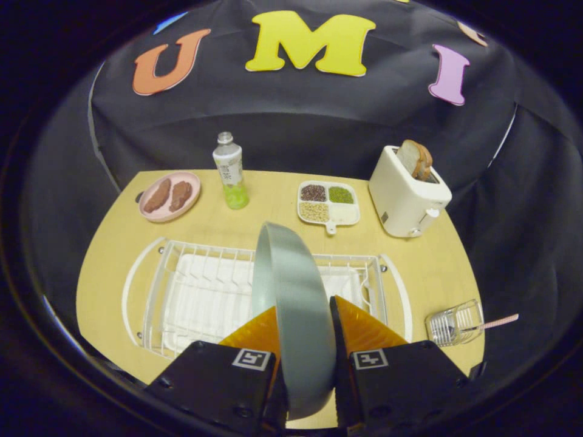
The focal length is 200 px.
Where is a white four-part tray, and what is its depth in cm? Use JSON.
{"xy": [328, 203], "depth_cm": 53.1}
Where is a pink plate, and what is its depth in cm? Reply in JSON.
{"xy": [169, 195], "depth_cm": 46.4}
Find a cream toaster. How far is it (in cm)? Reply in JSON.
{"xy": [407, 194], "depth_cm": 38.3}
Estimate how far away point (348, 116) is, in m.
0.53
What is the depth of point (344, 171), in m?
0.71
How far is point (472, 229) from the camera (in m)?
0.76
